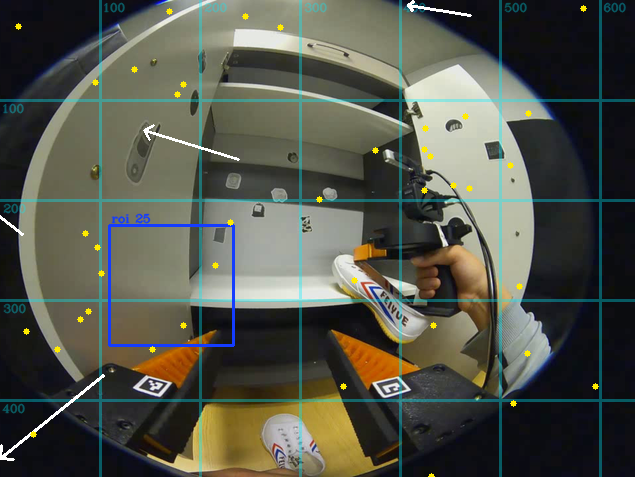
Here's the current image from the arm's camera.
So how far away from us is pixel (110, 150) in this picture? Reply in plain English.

The camera is 5.8 centimetres from pixel (110, 150).

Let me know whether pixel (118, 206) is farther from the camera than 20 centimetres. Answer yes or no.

no

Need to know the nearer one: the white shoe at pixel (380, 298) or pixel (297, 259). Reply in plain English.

The white shoe at pixel (380, 298) is the nearer one.

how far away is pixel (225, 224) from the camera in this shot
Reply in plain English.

52.4 centimetres or so.

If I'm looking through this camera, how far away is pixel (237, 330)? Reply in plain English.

Pixel (237, 330) sits about 48.5 centimetres away.

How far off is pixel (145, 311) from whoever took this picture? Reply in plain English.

Estimated at 11.5 centimetres.

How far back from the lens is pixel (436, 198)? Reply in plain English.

29.2 centimetres.

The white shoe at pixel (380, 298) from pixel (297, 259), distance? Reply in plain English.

They're about 33.9 centimetres apart.

